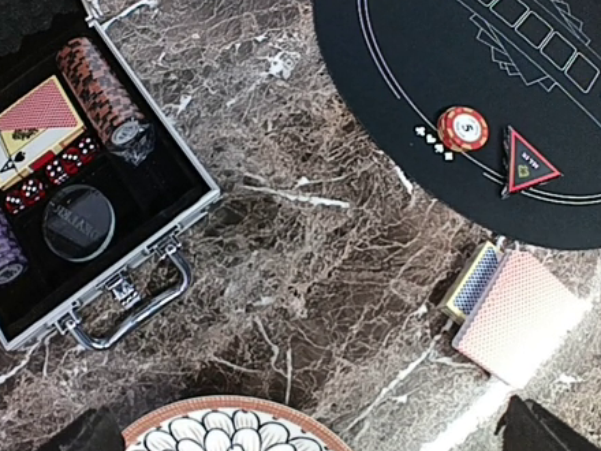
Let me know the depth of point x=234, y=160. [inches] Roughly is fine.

Point x=234, y=160 sits about 15 inches away.

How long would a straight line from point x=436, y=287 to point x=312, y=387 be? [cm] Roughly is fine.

Around 12 centimeters.

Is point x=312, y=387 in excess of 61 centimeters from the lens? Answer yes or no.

No

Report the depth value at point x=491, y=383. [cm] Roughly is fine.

About 34 centimeters.

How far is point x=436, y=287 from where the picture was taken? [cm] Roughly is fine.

Point x=436, y=287 sits about 36 centimeters away.

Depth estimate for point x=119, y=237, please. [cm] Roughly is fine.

34 centimeters from the camera.

